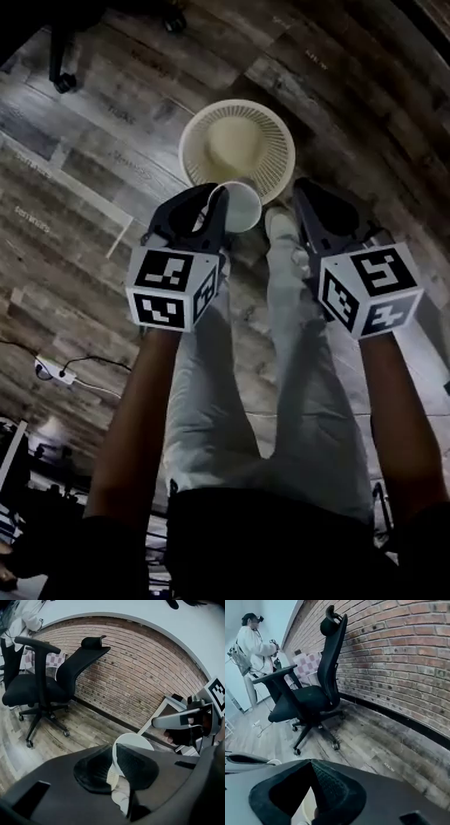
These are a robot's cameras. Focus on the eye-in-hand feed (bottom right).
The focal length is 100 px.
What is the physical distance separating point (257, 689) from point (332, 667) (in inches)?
145.12

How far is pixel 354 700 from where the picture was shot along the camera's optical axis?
1.29m

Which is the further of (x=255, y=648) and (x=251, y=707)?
(x=251, y=707)

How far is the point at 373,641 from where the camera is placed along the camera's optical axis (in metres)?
0.65

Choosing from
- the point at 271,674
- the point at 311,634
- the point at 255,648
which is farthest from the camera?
the point at 311,634

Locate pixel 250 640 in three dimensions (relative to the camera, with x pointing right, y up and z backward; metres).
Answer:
(-0.837, 0.766, -0.569)

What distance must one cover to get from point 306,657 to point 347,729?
3.284 feet

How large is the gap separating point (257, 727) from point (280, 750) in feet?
3.59

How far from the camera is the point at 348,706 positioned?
1290 millimetres

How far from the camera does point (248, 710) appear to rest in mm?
2739

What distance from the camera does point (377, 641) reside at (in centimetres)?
62.9

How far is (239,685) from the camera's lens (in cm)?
225.1

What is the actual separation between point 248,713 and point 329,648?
3.58 meters

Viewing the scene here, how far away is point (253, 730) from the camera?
4.691 ft

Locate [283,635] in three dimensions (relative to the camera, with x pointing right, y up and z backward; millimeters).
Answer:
(-1072, 1737, -1522)

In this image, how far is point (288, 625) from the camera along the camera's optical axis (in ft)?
3.87

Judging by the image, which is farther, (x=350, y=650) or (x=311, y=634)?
(x=311, y=634)

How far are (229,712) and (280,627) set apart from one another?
3940mm

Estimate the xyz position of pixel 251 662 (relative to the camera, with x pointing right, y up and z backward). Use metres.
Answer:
(-0.897, 0.569, -0.689)

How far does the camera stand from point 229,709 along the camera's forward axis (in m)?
2.32

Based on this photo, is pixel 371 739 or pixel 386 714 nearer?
pixel 371 739

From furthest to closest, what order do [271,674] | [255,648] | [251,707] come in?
[251,707] → [255,648] → [271,674]

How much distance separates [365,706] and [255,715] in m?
2.83
